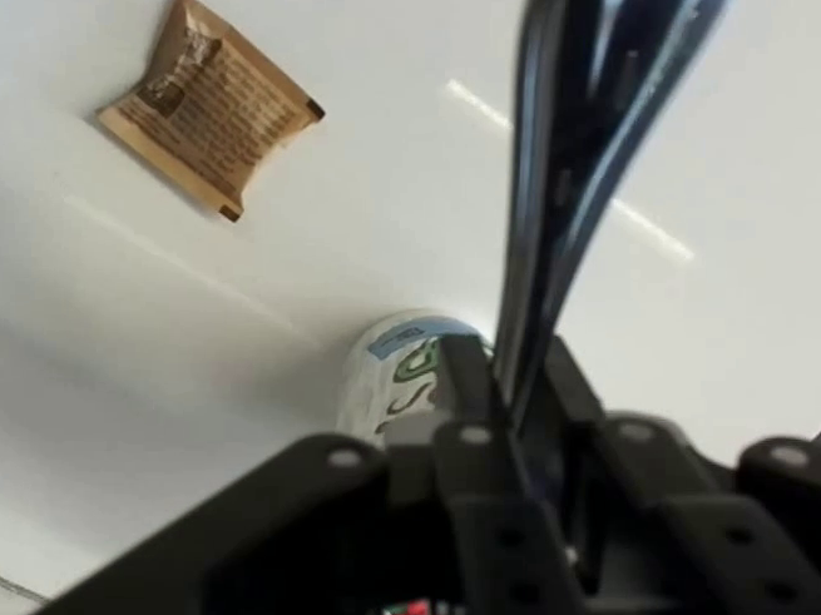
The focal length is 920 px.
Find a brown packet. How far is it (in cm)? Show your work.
Position in the image: (216, 109)
Opposite edges: (156, 167), (255, 47)
Span in the image = √((255 − 156)² + (167 − 47)²) = 156 px
Real span ≈ 4.9 cm
Distance from the camera = focal length × real span ÷ span in the image = 920 × 4.9 ÷ 156 = 28.9 cm
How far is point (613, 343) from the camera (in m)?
0.339
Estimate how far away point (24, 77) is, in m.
0.289
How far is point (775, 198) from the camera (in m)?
0.318
